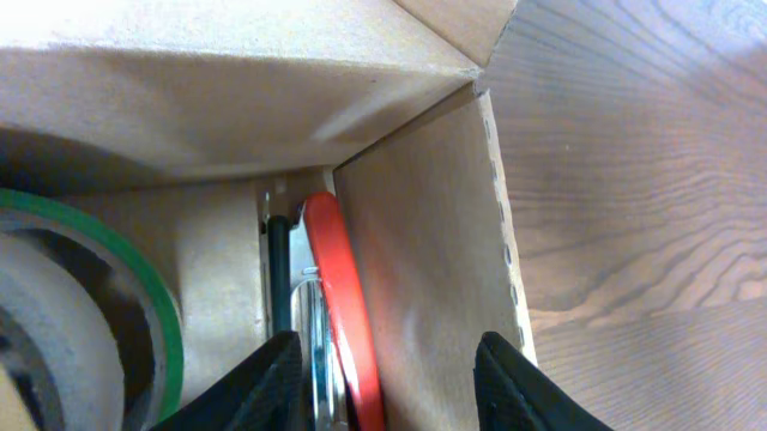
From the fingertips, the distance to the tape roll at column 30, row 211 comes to 0.085 metres.
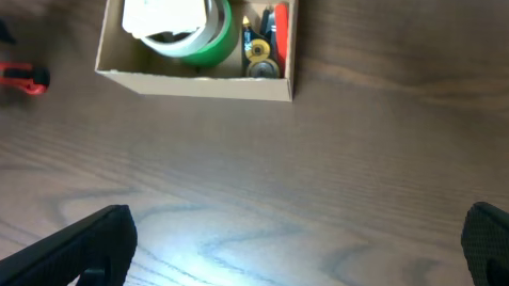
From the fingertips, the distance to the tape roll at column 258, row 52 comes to 0.327 metres.
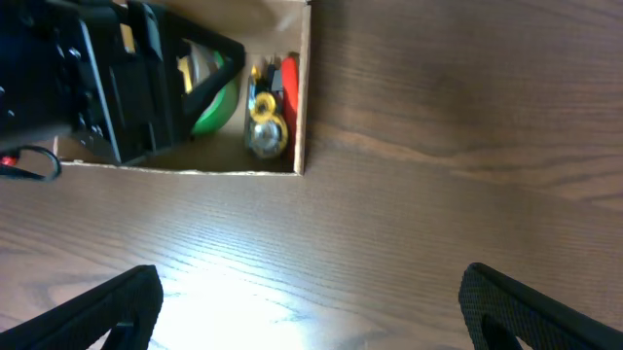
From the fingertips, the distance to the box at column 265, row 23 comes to 0.251 metres.
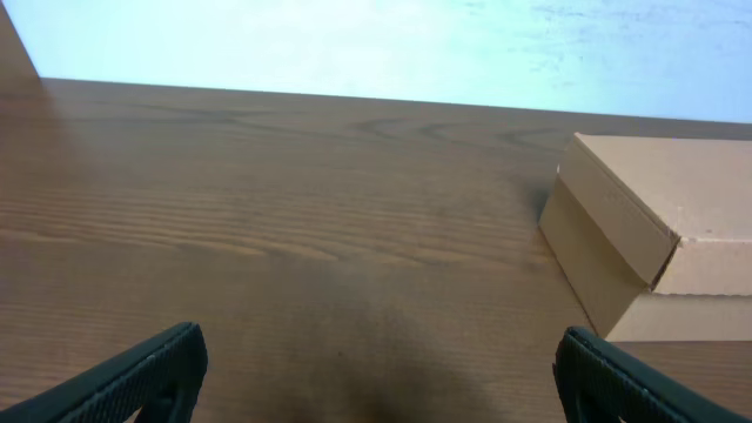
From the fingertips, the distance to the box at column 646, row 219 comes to 0.213 metres.
